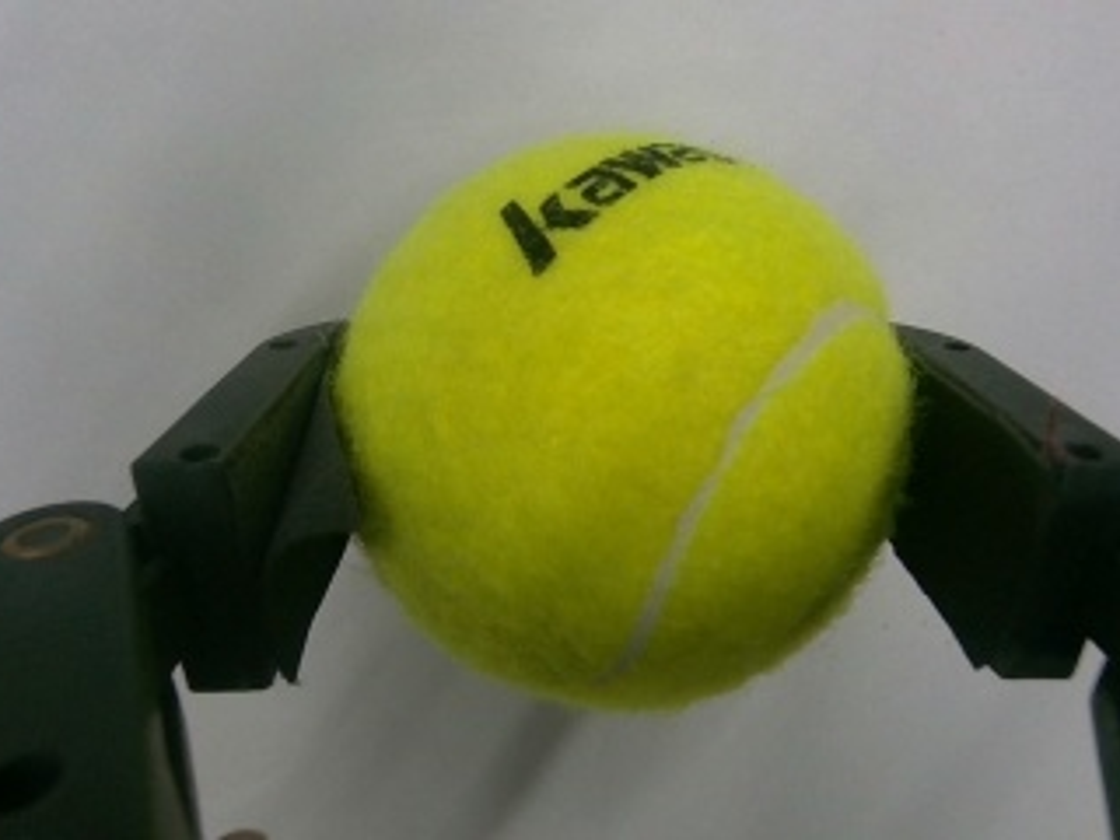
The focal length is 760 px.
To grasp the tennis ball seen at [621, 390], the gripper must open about 0.056 metres.
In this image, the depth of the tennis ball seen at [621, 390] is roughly 0.060 metres.
